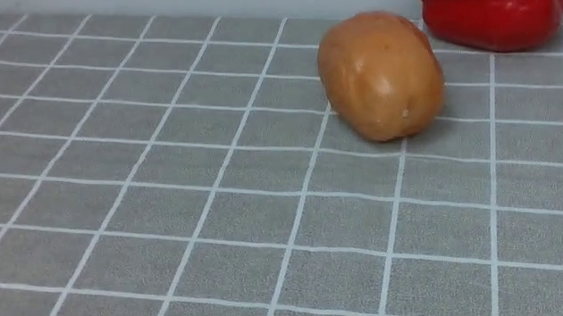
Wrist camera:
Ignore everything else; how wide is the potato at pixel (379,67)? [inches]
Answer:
2.2 in.
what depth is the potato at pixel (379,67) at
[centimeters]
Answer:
38.4 cm.
